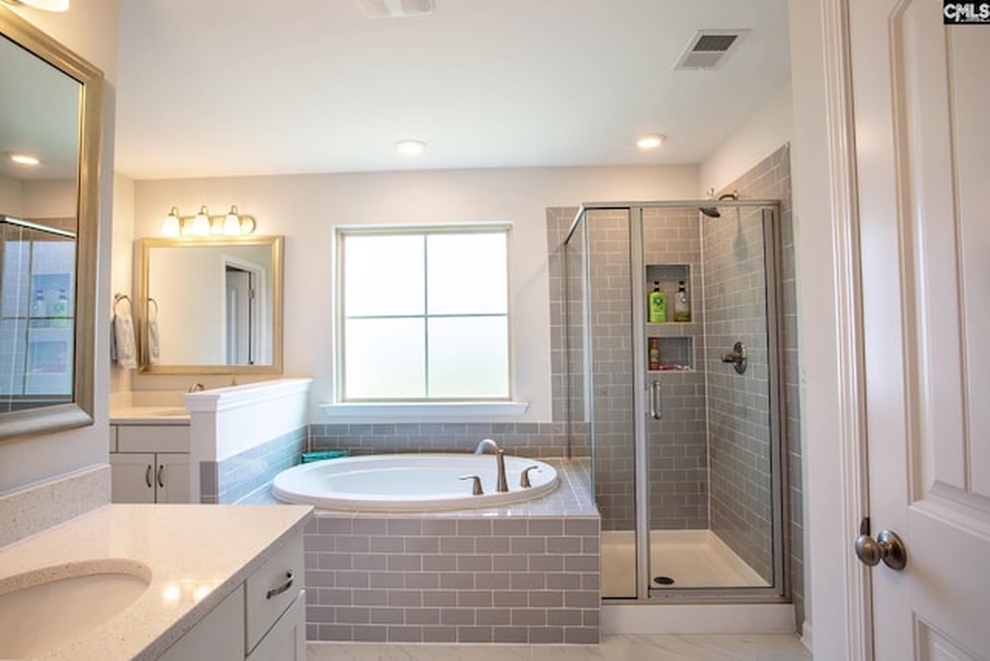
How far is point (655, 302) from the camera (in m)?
2.953
